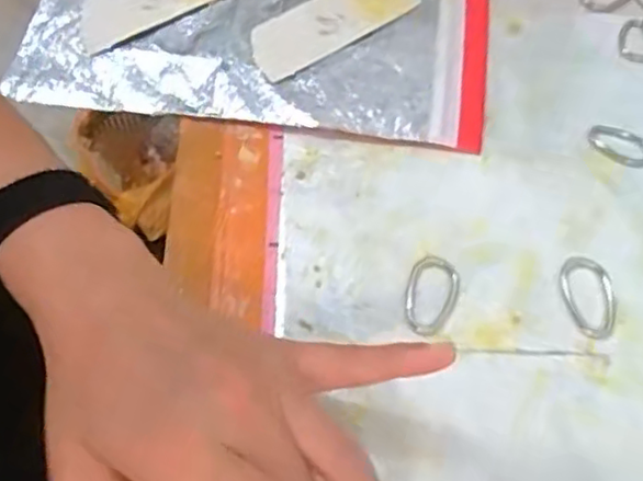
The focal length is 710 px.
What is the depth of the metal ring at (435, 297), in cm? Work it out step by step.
Opposite edges: (441, 258), (420, 337)
Actual span: about 3.5 cm
Apparent span = sqrt((441 - 420)^2 + (337 - 258)^2) = 82 px
Depth = focal length * actual span / apparent span = 710 * 3.5 / 82 = 30.3 cm
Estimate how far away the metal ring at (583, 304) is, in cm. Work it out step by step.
Opposite edges: (578, 256), (597, 342)
Actual span: about 3.7 cm
Apparent span = sqrt((597 - 578)^2 + (342 - 256)^2) = 88 px
Depth = focal length * actual span / apparent span = 710 * 3.7 / 88 = 29.9 cm
